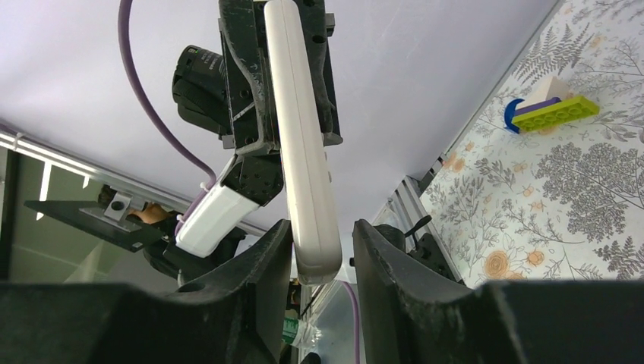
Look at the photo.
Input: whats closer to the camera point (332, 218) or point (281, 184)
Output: point (332, 218)
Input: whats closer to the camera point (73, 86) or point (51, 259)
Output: point (73, 86)
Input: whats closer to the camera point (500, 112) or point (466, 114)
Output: point (500, 112)
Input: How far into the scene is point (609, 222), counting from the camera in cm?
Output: 32.4
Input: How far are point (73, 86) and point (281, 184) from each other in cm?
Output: 58.4
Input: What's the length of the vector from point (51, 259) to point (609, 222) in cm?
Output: 368.3
